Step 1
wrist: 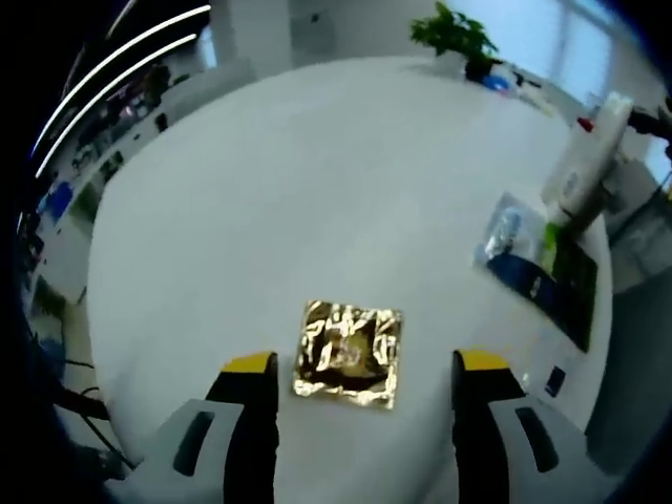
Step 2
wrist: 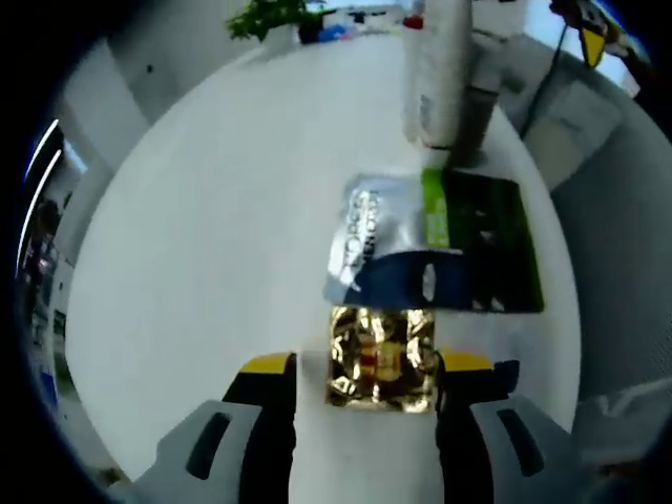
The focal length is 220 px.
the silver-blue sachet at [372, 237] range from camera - 15.4 centimetres
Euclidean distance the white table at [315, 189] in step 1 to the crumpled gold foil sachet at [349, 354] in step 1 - 15.4 centimetres
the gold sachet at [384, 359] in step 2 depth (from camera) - 12.2 centimetres
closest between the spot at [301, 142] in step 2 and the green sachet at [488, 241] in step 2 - The green sachet at [488, 241] in step 2
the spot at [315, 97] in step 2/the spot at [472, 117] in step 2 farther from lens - The spot at [315, 97] in step 2
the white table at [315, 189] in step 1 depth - 20.8 centimetres
